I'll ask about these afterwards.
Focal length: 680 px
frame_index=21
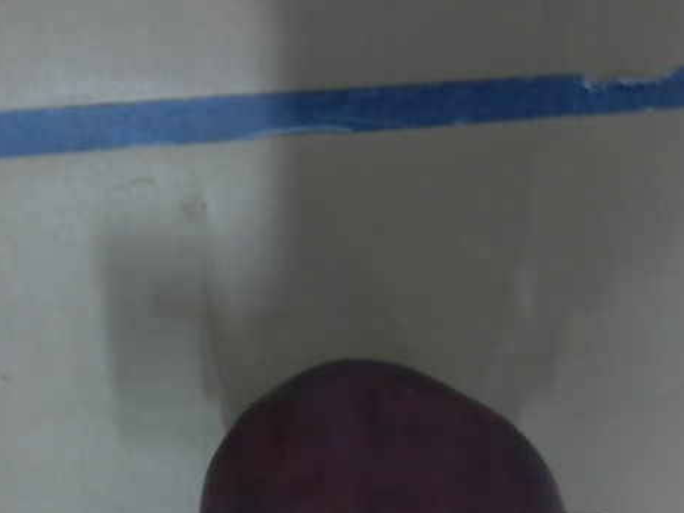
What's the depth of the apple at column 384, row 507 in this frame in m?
0.127 metres
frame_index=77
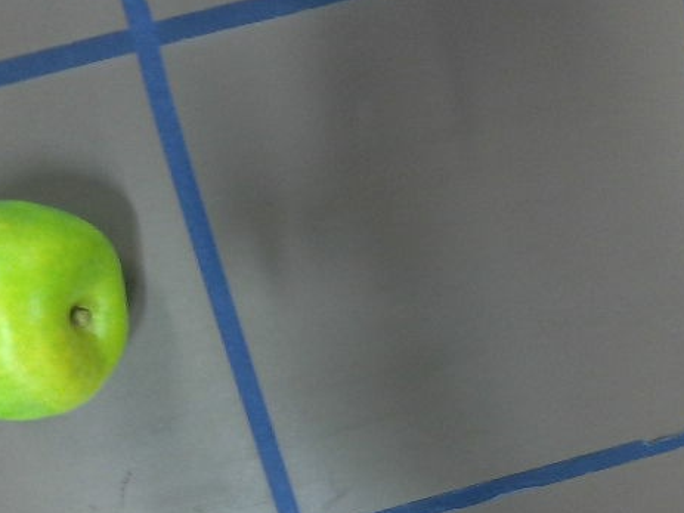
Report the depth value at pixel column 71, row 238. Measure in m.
0.249 metres
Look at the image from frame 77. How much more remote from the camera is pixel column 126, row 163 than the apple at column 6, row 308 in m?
0.060 metres
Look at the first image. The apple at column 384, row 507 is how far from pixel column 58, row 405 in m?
0.089 metres
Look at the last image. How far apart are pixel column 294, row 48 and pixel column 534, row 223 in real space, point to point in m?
0.131 metres
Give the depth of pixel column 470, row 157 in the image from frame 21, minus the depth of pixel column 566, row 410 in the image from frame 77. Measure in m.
-0.160 metres
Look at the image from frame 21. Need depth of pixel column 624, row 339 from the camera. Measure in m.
0.188 metres
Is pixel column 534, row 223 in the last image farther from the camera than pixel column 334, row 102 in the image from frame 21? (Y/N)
Y
